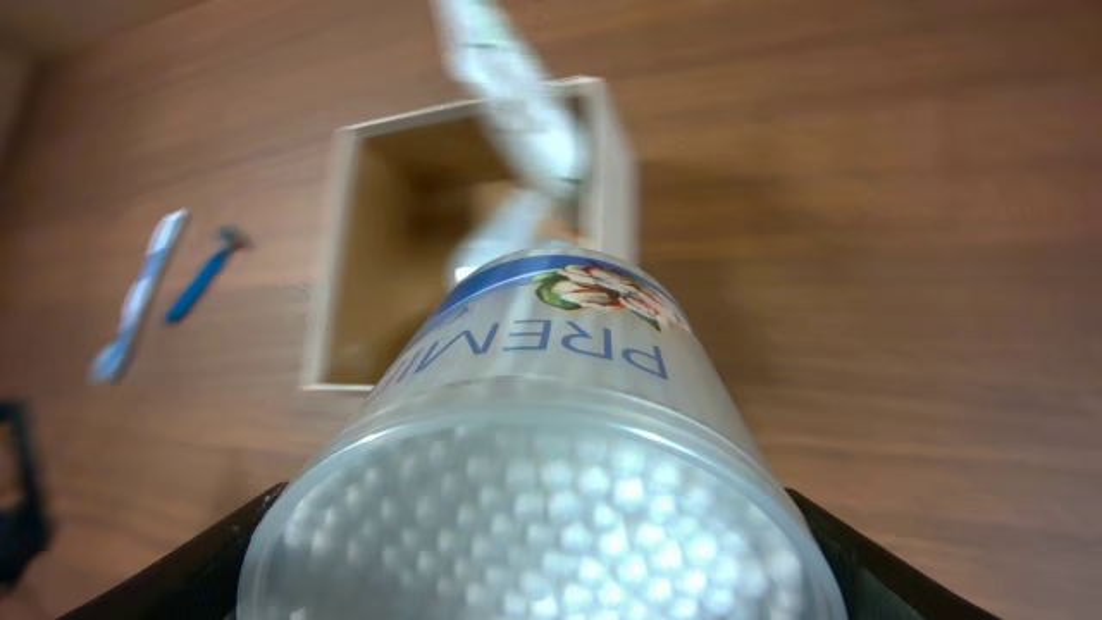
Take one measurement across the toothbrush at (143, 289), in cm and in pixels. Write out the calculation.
Real size ≈ 20.2 cm
Edges: (100, 383), (181, 210)
Apparent size = √((181 − 100)² + (383 − 210)²) = 191 px
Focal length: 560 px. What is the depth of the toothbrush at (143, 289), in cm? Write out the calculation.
Depth = focal length × real size / apparent size = 560 × 20.2 / 191 = 59.2 cm
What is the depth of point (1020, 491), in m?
0.292
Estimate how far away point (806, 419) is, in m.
0.337
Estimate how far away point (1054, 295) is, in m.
0.307
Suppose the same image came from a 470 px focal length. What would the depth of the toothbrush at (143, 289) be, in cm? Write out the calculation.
Depth = focal length × real size / apparent size = 470 × 20.2 / 191 = 49.7 cm
